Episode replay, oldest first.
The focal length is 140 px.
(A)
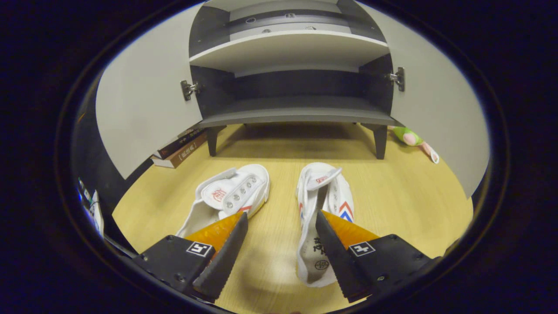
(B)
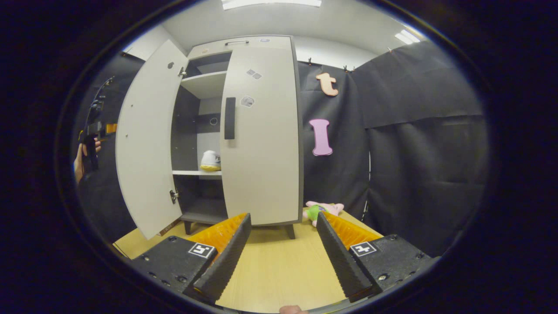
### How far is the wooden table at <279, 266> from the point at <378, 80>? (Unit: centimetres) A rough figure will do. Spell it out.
One hundred forty-six centimetres.

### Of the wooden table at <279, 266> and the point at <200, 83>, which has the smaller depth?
The wooden table at <279, 266>.

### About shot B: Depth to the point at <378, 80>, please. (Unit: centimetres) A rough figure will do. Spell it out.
Seventy-four centimetres.

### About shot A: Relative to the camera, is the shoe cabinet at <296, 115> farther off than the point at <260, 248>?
Yes.

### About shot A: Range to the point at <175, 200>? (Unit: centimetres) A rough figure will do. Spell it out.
Twenty-four centimetres.

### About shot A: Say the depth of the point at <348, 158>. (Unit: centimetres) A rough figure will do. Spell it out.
Thirty-one centimetres.

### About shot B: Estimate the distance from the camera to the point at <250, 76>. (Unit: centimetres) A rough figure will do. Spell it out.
Forty centimetres.

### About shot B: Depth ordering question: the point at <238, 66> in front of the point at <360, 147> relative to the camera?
Yes.

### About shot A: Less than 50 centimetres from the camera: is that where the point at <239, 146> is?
Yes.

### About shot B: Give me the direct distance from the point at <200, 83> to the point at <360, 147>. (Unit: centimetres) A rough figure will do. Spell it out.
One hundred twenty-one centimetres.

